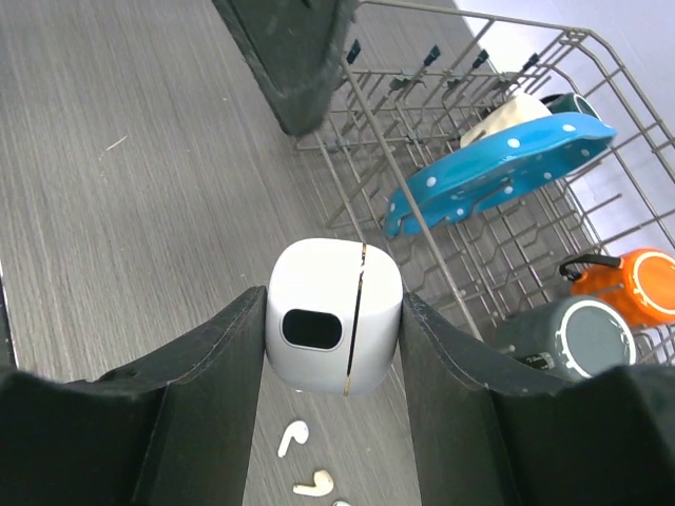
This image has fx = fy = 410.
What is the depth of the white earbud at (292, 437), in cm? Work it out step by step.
Physical size ≈ 3.1 cm
Edge pixels: (277, 453), (306, 425)
Apparent size = √((306 − 277)² + (453 − 425)²) = 40 px
Distance from the camera = focal length × physical size / apparent size = 410 × 3.1 / 40 = 31.8 cm
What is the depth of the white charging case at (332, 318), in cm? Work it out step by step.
Physical size ≈ 5.0 cm
Edge pixels: (325, 392), (340, 241)
Apparent size = √((340 − 325)² + (392 − 241)²) = 152 px
Distance from the camera = focal length × physical size / apparent size = 410 × 5.0 / 152 = 13.5 cm
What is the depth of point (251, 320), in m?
0.117
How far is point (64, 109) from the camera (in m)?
0.370
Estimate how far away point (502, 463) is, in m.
0.058
